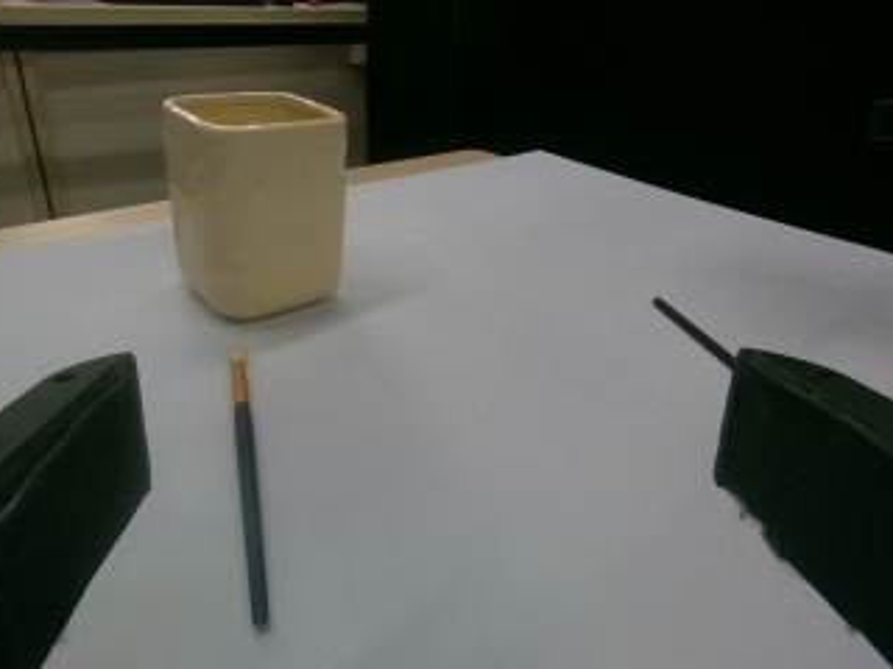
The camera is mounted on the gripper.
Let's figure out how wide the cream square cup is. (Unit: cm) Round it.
About 10 cm
